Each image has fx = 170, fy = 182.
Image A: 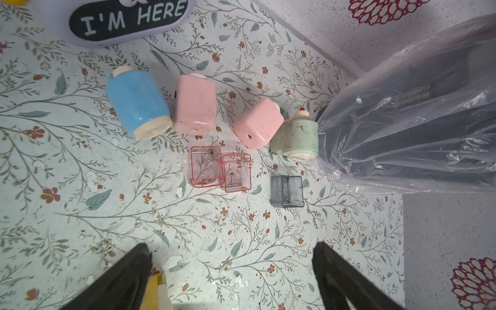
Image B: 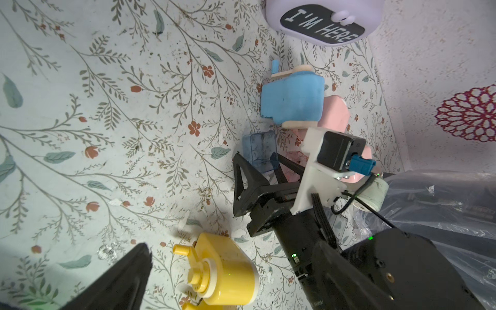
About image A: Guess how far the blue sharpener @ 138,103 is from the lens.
Depth: 0.190 metres.
